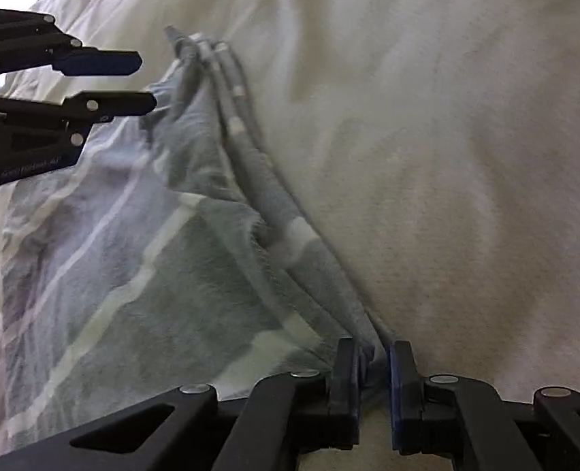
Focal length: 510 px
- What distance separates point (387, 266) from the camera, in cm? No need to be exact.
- 19 cm
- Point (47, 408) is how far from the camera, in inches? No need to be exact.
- 10 in
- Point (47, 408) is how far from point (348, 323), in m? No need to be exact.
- 0.20 m
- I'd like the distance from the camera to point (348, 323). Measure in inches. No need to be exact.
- 7 in
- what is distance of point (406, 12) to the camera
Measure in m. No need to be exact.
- 0.25 m
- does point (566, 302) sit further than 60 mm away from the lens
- yes
